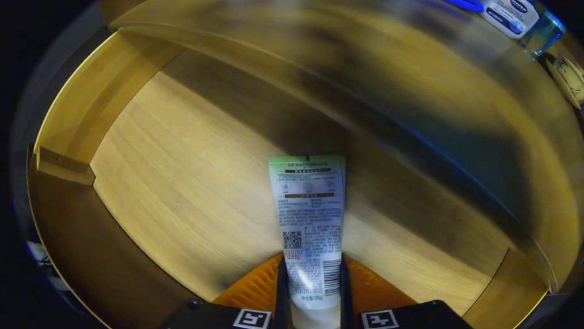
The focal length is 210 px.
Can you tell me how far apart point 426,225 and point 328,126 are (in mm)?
126

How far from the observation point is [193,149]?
167 millimetres

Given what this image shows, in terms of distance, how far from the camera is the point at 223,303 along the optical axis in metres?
0.073

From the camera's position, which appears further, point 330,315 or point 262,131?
point 262,131

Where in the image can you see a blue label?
[508,10]

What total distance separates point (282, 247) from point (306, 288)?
3.9cm

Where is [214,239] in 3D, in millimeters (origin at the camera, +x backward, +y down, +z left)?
(-145, 65, 62)

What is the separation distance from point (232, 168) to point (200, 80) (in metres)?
0.120

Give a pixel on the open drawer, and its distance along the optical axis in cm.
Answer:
(179,179), 16.0 cm

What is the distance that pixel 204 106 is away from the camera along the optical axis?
0.588 ft

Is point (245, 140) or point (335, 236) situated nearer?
point (335, 236)

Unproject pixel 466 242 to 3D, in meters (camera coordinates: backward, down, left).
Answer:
(-0.129, 0.081, -0.157)

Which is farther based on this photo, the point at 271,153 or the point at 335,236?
the point at 271,153

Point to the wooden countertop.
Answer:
(352, 32)

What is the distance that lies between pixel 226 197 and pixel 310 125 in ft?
0.306

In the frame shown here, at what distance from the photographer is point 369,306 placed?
68 millimetres

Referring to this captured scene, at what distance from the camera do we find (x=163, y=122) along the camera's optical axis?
17.7cm

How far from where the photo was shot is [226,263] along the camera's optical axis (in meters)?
0.140

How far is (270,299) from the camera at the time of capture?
0.264 feet

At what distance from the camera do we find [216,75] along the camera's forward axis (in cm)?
19.1
